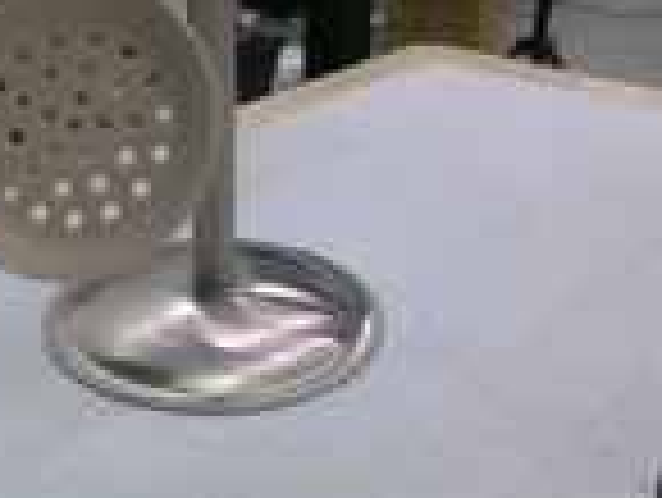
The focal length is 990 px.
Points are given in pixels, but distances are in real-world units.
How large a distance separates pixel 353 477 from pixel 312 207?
22.7 cm

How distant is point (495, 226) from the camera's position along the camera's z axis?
541 mm

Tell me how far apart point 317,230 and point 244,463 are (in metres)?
0.197

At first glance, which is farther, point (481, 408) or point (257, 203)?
point (257, 203)

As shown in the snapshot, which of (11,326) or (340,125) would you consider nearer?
(11,326)

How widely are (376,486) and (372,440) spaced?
25 mm

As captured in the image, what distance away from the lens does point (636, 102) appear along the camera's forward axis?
2.498 feet

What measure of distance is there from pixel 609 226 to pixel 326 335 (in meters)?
0.196

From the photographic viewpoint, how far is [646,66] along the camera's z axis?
10.093 feet

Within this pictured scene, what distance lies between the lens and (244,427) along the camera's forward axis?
37.2 centimetres

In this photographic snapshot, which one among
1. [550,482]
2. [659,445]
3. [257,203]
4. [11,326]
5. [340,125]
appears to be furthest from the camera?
[340,125]

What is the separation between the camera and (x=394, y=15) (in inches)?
116.33

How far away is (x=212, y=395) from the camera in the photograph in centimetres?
38.2

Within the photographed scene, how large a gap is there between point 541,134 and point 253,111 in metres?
0.189

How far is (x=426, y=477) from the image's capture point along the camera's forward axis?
35.3 centimetres

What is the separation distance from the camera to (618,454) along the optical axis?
0.372m

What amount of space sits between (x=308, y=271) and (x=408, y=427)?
0.388 ft

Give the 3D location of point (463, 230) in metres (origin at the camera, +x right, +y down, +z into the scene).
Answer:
(0.066, -0.009, 0.536)

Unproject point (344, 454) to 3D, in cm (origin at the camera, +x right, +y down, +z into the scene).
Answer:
(0.4, 7.5, 36.1)

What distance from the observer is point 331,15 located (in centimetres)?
198.0

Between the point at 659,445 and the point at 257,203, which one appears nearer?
the point at 659,445

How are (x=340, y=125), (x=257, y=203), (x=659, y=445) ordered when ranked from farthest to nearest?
(x=340, y=125) > (x=257, y=203) > (x=659, y=445)

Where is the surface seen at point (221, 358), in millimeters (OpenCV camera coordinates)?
(-45, 45, 402)
